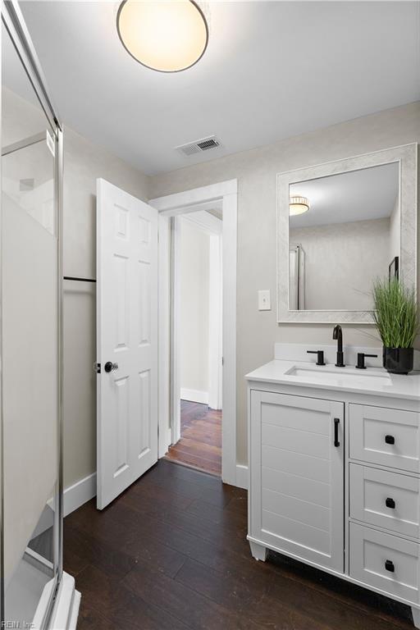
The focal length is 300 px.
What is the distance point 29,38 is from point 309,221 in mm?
1584

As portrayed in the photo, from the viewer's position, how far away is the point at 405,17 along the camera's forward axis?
3.77 feet

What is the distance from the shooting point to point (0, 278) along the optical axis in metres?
0.67

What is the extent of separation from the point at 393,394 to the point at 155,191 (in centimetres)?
221

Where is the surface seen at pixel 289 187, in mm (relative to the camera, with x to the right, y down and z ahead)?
(519, -828, 1970)

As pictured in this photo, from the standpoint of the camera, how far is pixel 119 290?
2031 millimetres

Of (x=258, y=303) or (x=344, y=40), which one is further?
(x=258, y=303)

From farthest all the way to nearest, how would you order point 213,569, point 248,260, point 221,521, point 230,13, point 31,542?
point 248,260 > point 221,521 > point 213,569 > point 230,13 > point 31,542

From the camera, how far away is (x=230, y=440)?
215cm

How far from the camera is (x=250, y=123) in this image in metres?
1.80

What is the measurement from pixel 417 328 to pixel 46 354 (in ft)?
5.72

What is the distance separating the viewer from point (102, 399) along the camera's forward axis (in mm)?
1859

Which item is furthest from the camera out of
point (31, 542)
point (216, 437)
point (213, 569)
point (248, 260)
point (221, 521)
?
point (216, 437)

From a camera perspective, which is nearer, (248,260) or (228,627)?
(228,627)

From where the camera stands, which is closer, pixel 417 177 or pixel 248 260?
pixel 417 177

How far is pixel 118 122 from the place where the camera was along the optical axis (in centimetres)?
179

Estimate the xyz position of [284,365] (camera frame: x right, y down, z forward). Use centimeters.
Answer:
(44, 30, 180)

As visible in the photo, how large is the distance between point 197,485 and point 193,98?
2.38 meters

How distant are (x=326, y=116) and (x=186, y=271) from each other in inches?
101

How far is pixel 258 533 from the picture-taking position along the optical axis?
1.48 metres

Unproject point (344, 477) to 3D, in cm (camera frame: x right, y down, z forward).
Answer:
(57, 69, 129)

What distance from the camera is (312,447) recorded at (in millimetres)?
1354

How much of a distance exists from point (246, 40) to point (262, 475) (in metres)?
1.92
